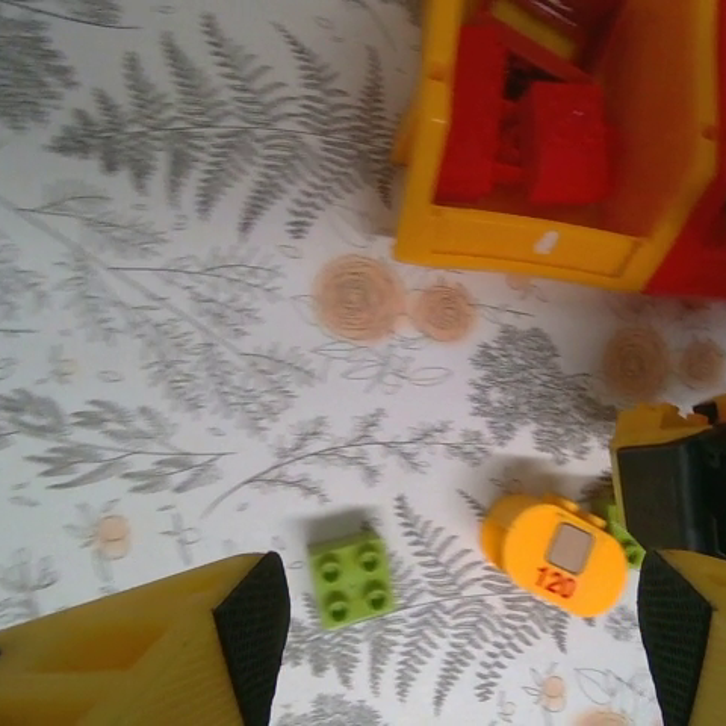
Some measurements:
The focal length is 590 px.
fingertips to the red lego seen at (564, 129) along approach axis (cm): 20.2
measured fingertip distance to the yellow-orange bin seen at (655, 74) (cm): 25.4
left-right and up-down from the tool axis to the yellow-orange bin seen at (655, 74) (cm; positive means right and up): 9.0, 7.4
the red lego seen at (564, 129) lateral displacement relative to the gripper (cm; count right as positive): 4.6
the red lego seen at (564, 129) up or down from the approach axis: up
